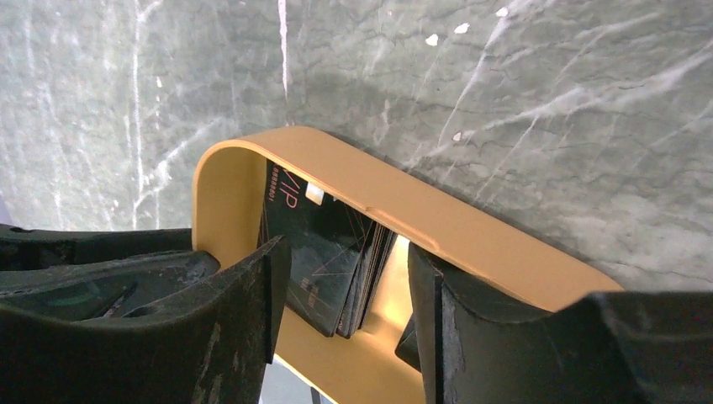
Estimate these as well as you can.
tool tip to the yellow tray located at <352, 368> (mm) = 70
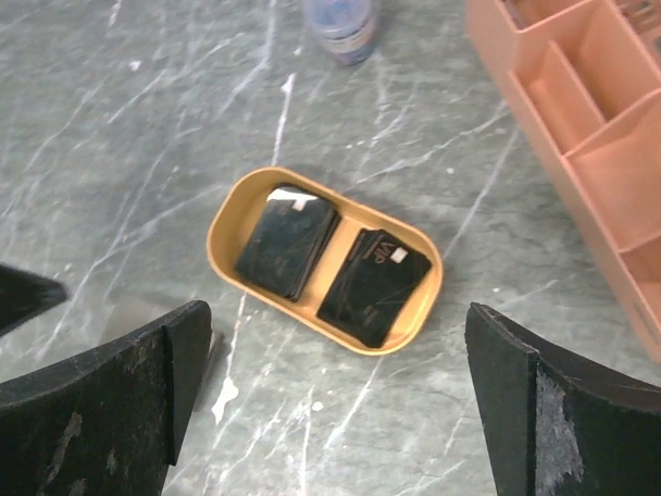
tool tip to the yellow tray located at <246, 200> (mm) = 279
